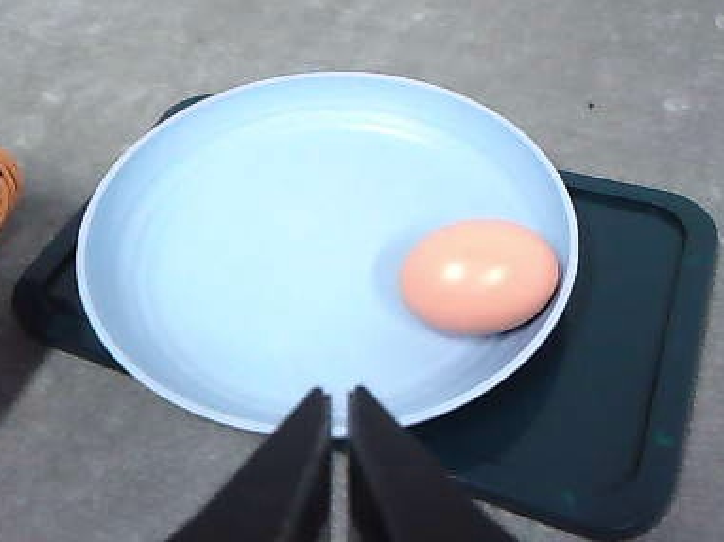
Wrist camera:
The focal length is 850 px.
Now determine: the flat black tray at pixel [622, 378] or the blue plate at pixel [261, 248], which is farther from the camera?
blue plate
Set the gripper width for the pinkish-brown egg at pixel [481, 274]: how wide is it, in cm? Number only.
5.7
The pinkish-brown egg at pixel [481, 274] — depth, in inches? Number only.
11.9
